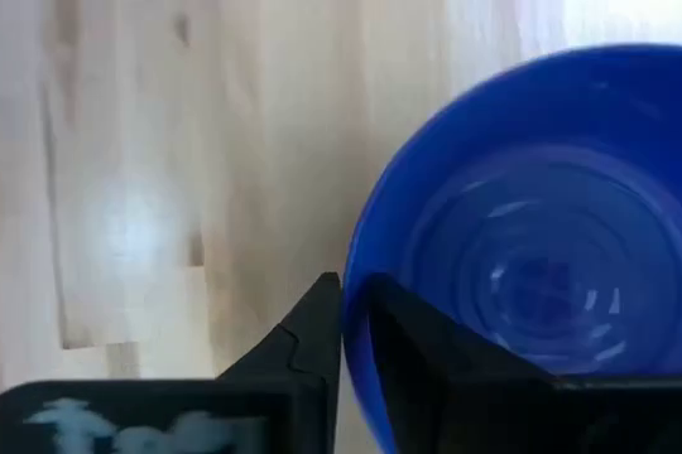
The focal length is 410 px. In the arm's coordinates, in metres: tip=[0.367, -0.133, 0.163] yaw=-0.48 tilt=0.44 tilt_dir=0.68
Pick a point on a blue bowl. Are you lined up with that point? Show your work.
Blue bowl: at (546, 218)
Going straight down, the gripper lands at: (291, 266)
Gap right in the picture ≈ 0.049 m
Gap up in the picture ≈ 0.022 m
Picture right, in the arm's axes = (cos(yaw), sin(yaw)) = (cos(-0.48), sin(-0.48)) = (0.887, -0.462)
Picture up, in the arm's axes = (-sin(yaw), cos(yaw)) = (0.462, 0.887)
Move = gap right * picture right + gap up * picture up = 0.049 * (0.887, -0.462) + 0.022 * (0.462, 0.887) = (0.054, -0.003) m
Goal = tip + move = (0.367, -0.133) + (0.054, -0.003) = (0.421, -0.136) m
Length of the move = sqrt(0.054^2 + (-0.003)^2) = 0.054 m
Lined up (within 0.02 m)? 0.054 >= 0.02, so no
